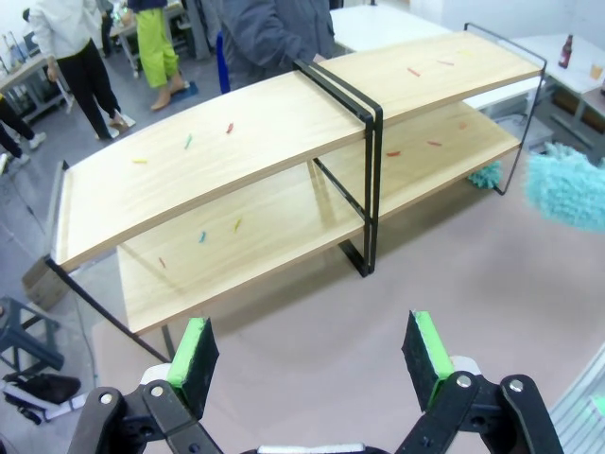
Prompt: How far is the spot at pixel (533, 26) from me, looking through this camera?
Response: Around 1.562m.

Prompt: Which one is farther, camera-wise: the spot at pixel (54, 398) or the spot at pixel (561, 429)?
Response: Farther: the spot at pixel (54, 398)

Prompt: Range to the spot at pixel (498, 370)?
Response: Somewhere near 0.497m.

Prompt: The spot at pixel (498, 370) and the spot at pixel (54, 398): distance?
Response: Just about 1.830m.

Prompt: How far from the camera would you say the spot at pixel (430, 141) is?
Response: Somewhere near 0.627m.

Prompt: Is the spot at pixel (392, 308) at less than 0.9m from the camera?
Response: Yes.

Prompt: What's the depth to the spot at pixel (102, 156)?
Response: Depth: 0.440m.

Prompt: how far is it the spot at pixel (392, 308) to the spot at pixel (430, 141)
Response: Roughly 0.331m.

